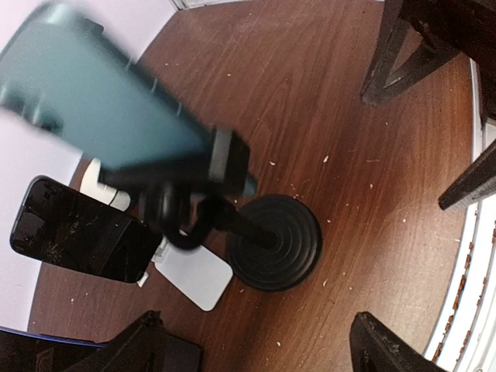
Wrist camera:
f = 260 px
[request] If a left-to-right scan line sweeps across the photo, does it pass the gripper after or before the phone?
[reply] after
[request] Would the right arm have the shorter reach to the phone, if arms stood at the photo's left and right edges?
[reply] no
